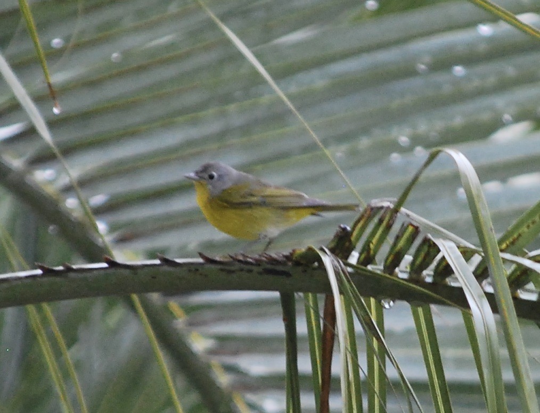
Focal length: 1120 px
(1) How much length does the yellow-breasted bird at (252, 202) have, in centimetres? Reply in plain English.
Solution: The length of the yellow-breasted bird at (252, 202) is about 11.2 cm.
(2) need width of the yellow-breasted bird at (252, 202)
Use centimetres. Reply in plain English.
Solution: The span of the yellow-breasted bird at (252, 202) from edge to edge is 3.9 cm.
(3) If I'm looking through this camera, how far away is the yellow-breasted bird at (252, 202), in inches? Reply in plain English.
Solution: The depth of the yellow-breasted bird at (252, 202) is 30.6 in.
